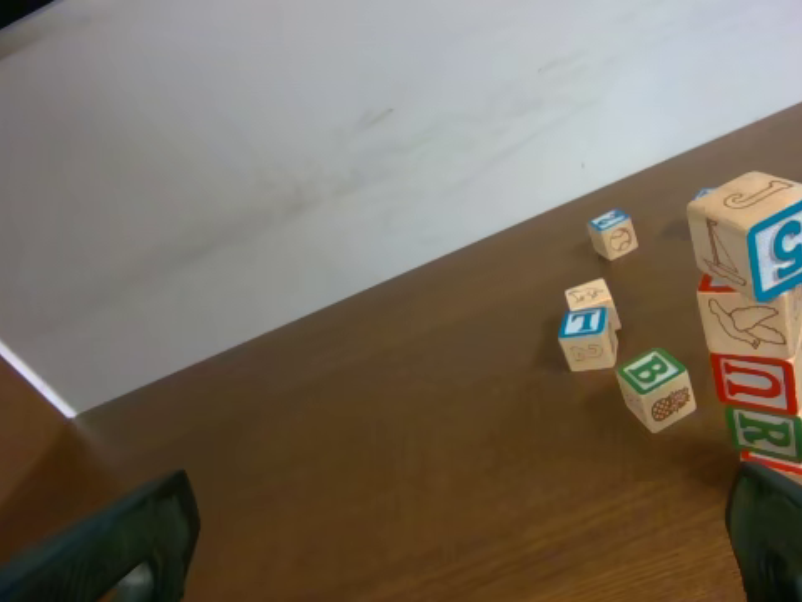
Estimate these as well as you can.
<question>how much further forward from the fingertips to the tan cube at column 610, row 231</question>
<answer>38.0 cm</answer>
<question>The gripper must shift which way to line up with the tan cube at column 610, row 231, left or right?</question>
<answer>Right</answer>
